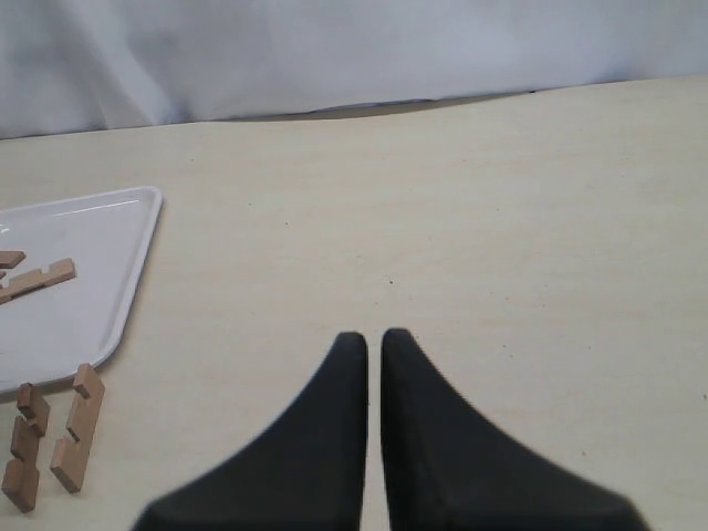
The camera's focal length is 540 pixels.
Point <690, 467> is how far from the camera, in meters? around 0.277 meters
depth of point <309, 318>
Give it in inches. around 15.3 inches
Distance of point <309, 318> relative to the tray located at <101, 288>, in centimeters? around 18.0 centimeters
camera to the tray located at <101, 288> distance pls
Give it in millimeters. around 441 millimeters
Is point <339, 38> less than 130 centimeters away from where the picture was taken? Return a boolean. true
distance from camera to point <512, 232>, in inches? around 17.3 inches
